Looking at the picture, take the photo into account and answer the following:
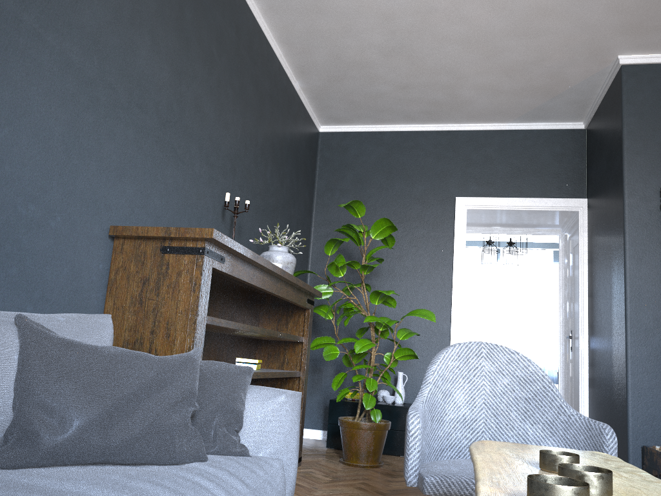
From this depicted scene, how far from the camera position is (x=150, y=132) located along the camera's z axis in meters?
2.62

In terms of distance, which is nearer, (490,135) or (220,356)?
(220,356)

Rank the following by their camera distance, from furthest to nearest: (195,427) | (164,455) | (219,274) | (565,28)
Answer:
(565,28), (219,274), (195,427), (164,455)

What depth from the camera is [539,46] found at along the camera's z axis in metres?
4.06

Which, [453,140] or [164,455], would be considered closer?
[164,455]

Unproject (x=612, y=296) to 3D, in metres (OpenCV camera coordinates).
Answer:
(2.04, 0.28, 4.15)

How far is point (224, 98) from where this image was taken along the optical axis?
343 cm

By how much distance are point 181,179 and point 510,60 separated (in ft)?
8.90

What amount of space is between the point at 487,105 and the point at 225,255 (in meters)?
3.42

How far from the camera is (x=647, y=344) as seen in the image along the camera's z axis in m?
3.74

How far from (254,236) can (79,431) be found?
9.19 ft

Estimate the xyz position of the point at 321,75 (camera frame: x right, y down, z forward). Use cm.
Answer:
(-7, -149, 471)

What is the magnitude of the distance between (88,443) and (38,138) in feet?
3.74

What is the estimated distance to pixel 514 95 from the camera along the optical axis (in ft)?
15.8

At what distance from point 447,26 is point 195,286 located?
2723 millimetres

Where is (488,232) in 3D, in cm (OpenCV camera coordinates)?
(170, -27, 615)

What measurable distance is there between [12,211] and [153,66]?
3.63 feet

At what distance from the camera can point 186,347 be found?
7.17ft

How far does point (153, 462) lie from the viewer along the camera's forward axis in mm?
1368

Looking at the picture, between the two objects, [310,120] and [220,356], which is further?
[310,120]

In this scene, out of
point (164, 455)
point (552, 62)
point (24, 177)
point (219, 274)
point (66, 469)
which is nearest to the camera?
point (66, 469)

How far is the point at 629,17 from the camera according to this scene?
12.0 ft

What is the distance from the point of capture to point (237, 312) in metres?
3.63
